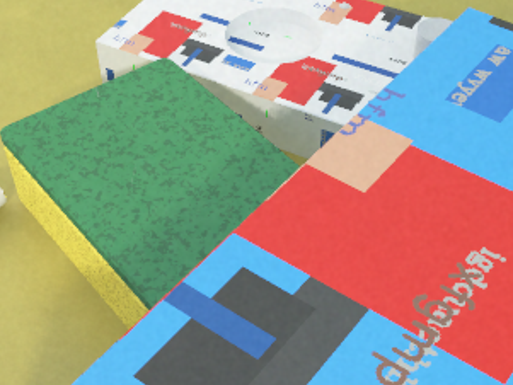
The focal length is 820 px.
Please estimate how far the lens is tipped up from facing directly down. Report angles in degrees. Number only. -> 46
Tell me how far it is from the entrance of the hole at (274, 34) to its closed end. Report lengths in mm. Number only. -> 7
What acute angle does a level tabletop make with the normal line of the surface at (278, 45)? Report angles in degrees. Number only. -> 90
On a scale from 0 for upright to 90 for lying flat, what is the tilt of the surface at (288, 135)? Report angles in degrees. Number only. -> 0
